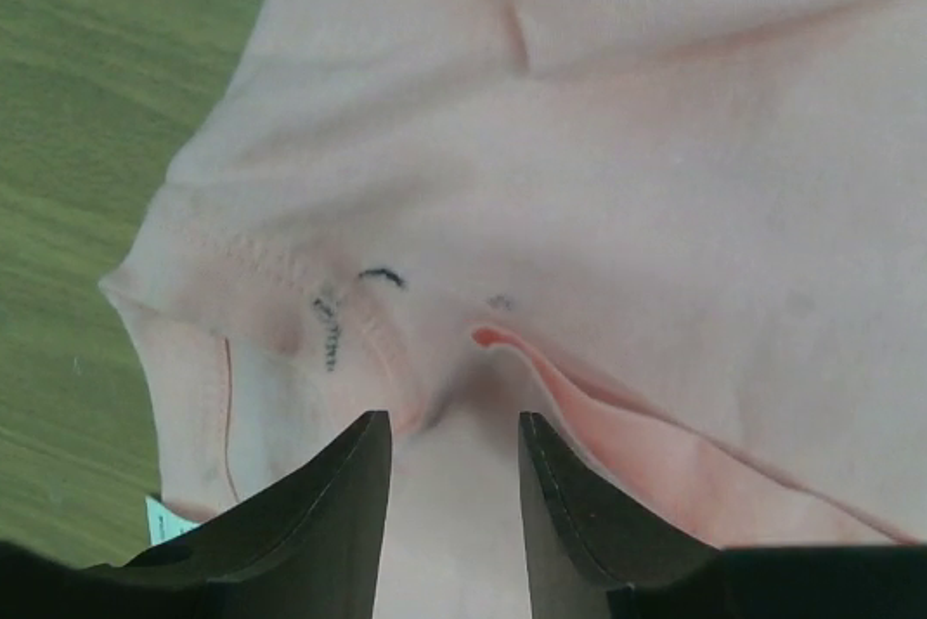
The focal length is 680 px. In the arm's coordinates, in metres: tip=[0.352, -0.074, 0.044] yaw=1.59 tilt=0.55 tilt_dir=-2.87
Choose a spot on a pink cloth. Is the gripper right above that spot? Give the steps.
Pink cloth: at (674, 188)
Where the gripper would land: (474, 378)
Error right in the picture ≈ 0.046 m
Error up in the picture ≈ 0.050 m
Picture right, in the arm's axes = (cos(yaw), sin(yaw)) = (cos(1.59), sin(1.59)) = (-0.019, 1.000)
Picture up, in the arm's axes = (-sin(yaw), cos(yaw)) = (-1.000, -0.019)
Move = error right * picture right + error up * picture up = 0.046 * (-0.019, 1.000) + 0.050 * (-1.000, -0.019) = (-0.051, 0.045) m
Target = tip + move = (0.352, -0.074) + (-0.051, 0.045) = (0.301, -0.029) m
Length of the move = sqrt((-0.051)^2 + 0.045^2) = 0.068 m
Lined up (within 0.02 m)? 0.068 >= 0.02, so no
